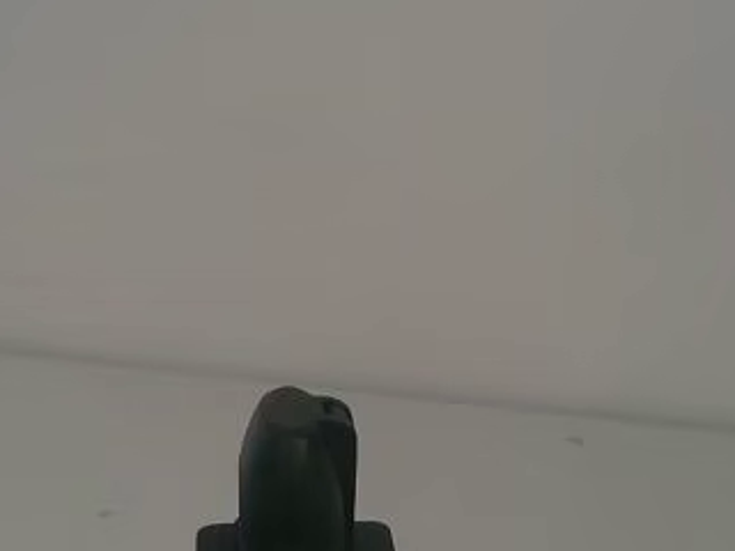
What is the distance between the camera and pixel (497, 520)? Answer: 50.7 centimetres.
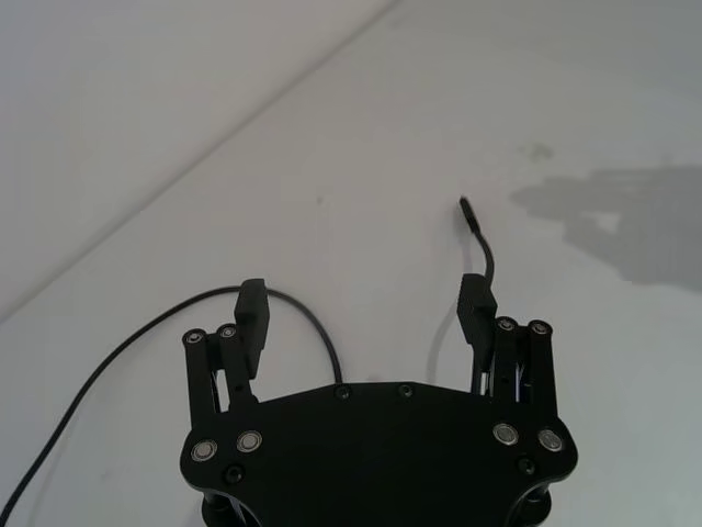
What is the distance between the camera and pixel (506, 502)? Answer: 8.4 centimetres.
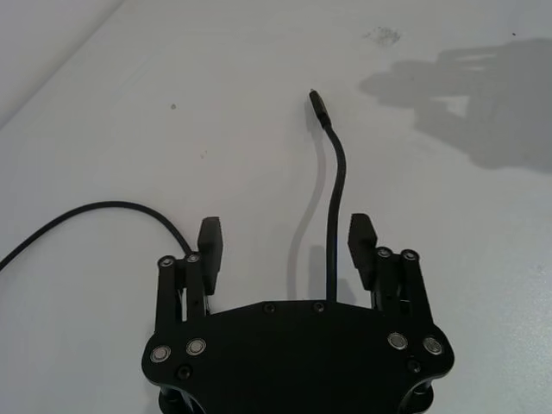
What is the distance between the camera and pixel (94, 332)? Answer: 22.5 centimetres.
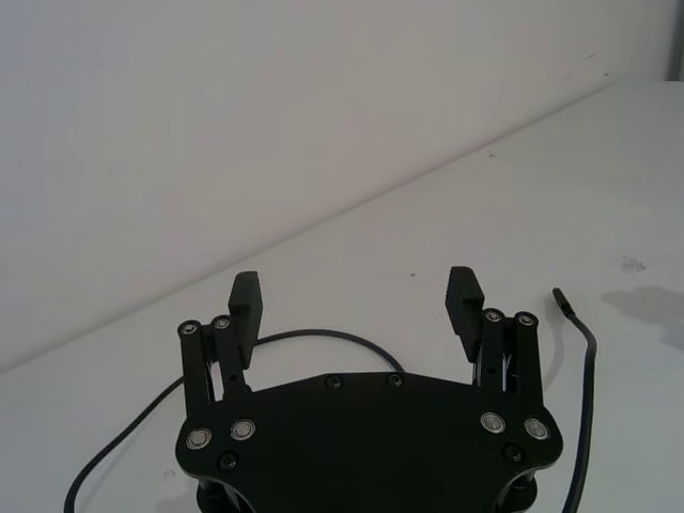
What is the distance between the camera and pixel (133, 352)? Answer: 42.1 centimetres.
